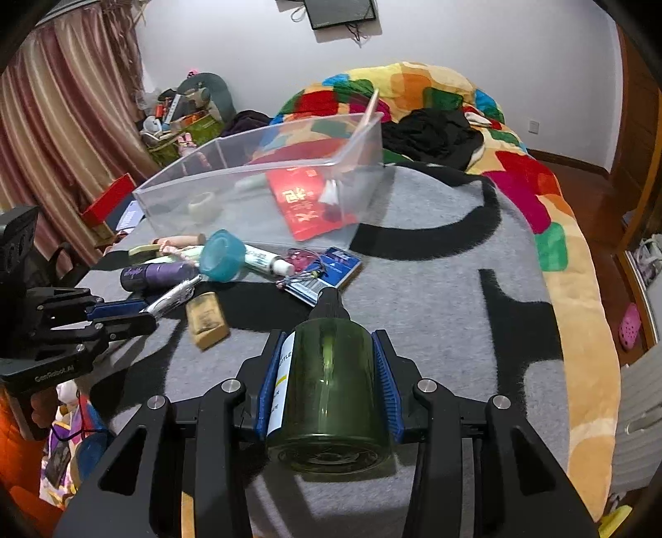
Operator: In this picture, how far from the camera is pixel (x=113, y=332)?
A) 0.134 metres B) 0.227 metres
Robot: A) 0.134 metres
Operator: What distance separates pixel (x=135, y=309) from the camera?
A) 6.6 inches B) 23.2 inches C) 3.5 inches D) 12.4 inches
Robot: A) 6.6 inches
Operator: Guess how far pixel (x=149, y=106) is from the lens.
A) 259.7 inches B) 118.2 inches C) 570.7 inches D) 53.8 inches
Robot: D) 53.8 inches
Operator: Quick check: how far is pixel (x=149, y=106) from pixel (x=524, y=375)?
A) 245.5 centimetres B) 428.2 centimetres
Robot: A) 245.5 centimetres
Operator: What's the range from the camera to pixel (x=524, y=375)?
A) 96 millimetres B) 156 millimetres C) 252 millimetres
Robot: A) 96 millimetres
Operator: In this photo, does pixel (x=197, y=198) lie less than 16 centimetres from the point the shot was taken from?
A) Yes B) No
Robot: B) No
